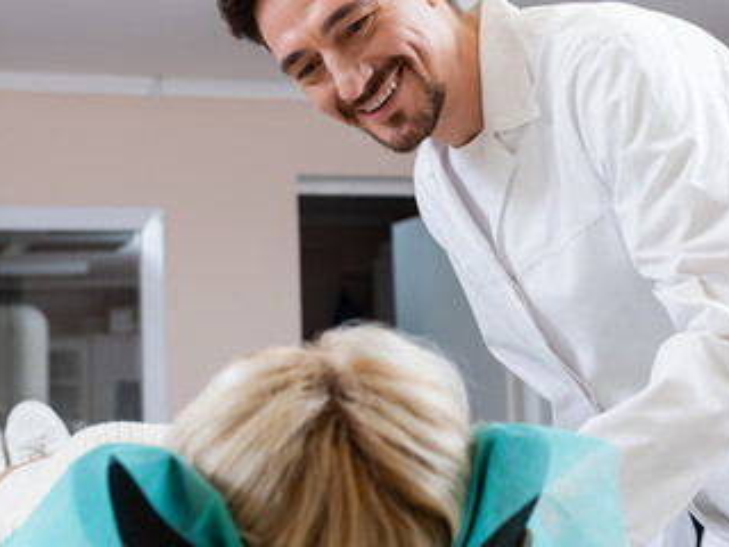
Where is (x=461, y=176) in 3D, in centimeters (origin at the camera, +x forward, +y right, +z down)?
(146, 9, -9)

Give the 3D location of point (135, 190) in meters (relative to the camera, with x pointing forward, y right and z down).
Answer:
(5.93, -0.86, -0.32)

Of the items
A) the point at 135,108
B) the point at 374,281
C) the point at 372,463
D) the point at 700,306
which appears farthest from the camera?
the point at 374,281

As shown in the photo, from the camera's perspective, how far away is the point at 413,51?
132 centimetres

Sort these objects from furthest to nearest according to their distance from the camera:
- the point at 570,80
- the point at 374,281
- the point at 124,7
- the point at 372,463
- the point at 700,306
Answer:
the point at 374,281 > the point at 124,7 > the point at 570,80 > the point at 700,306 > the point at 372,463

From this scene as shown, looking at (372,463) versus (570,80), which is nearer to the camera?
(372,463)

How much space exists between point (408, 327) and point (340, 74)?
5222 mm

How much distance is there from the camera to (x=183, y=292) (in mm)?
5949

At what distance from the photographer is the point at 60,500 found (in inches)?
28.8

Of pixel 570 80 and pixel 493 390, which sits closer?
pixel 570 80

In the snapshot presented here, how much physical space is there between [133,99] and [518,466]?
5.39 metres

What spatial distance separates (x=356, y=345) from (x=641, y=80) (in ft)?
1.40

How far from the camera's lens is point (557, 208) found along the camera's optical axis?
1334 mm

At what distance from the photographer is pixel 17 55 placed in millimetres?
5584

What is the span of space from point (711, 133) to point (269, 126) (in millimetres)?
5078

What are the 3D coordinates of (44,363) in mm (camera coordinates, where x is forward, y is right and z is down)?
(5806, -1174, 332)

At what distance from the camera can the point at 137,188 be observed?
5.93 meters

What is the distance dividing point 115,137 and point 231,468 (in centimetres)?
533

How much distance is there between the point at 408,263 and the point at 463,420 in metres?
5.72

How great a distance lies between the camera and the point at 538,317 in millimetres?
1377

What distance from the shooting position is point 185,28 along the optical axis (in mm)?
5240

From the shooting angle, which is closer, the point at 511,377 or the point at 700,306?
the point at 700,306

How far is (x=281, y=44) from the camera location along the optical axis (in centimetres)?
134
